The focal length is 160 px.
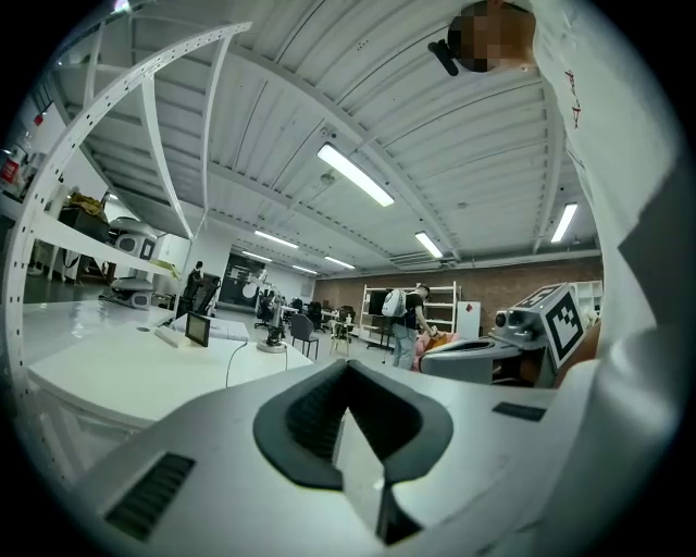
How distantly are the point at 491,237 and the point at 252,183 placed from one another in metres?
4.903

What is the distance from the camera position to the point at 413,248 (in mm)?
4219

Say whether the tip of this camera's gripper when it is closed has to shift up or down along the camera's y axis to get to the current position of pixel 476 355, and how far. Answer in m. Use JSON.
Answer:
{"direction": "down", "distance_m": 0.020}

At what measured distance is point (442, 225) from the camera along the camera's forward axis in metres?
2.839

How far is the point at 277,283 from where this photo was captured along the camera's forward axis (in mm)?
4925

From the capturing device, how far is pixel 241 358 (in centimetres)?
51.0

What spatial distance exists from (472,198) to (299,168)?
8.894ft

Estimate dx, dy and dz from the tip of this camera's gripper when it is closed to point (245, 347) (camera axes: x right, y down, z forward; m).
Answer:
(-0.455, 0.266, 0.515)

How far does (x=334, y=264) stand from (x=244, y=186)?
136.88 inches

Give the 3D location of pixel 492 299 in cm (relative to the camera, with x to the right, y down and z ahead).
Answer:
(363.3, 60.5, 328.5)

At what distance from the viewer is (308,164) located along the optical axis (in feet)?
6.790

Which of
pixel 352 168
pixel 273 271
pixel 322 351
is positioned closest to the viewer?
pixel 352 168

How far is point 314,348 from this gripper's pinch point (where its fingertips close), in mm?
3520

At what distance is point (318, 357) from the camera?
9.550ft

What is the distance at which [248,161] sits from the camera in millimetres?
2015

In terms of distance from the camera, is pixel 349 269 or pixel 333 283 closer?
pixel 349 269

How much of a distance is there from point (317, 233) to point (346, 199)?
5.310ft

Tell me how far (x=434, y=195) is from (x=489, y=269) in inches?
114.24

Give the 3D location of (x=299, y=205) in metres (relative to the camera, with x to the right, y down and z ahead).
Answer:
(-0.910, -1.374, 2.987)

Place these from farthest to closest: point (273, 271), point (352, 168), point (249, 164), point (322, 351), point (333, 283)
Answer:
1. point (333, 283)
2. point (273, 271)
3. point (322, 351)
4. point (249, 164)
5. point (352, 168)

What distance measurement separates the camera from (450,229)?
3.018 meters

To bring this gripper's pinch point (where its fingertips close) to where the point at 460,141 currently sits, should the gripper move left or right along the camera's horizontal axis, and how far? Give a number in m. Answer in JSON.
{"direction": "right", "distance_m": 1.254}

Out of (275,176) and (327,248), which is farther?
(327,248)

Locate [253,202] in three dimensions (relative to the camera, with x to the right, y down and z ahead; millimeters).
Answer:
(-2004, -1578, 3118)

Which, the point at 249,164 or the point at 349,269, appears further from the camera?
the point at 349,269

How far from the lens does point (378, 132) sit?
1391 mm

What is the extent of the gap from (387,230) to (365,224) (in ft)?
1.700
